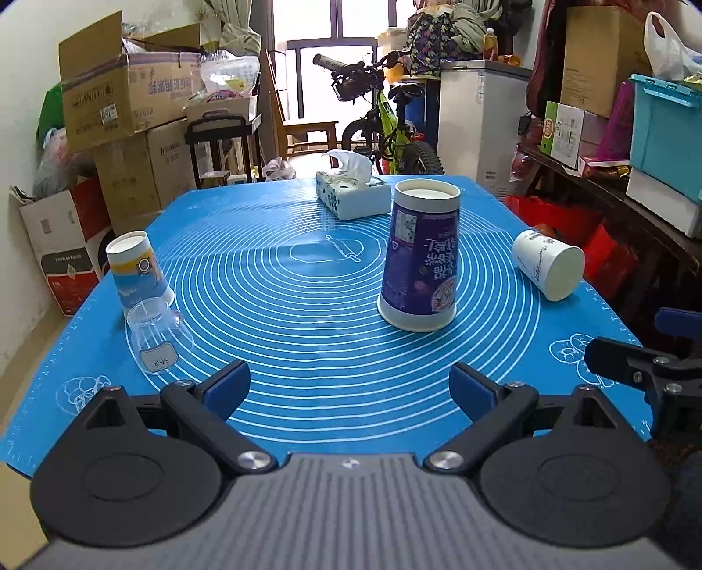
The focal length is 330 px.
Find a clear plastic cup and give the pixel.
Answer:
[157, 336]

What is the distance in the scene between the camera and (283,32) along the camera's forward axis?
2.078 m

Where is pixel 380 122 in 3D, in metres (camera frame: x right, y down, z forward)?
(0.141, -0.782, 1.429)

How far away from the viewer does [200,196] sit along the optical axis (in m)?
0.643

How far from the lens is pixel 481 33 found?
52.06 inches

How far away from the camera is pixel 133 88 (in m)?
0.576

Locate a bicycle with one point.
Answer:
[386, 114]

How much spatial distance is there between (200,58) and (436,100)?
146.5 centimetres

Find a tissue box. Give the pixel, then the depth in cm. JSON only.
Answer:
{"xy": [352, 193], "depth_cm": 47.6}

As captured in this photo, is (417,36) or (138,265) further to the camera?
(417,36)

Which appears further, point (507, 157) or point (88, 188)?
point (507, 157)

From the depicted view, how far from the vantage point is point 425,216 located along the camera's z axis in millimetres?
245

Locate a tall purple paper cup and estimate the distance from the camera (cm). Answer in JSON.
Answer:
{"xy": [420, 254], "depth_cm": 25.9}

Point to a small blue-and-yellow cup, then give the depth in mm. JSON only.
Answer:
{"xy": [138, 268], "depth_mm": 285}

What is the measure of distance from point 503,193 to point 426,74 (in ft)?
2.967

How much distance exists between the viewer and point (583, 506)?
0.036 metres

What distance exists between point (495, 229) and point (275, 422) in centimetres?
42.3

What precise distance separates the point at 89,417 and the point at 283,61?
9.249 feet

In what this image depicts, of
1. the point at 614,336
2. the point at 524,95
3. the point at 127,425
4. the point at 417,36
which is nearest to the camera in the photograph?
the point at 127,425

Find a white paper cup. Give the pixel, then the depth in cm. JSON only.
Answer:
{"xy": [549, 264], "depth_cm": 29.9}

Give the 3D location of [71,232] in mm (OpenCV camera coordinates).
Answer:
(-905, -174, 764)

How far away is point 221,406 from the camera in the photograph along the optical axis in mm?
107

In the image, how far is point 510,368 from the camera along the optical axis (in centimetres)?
25.0
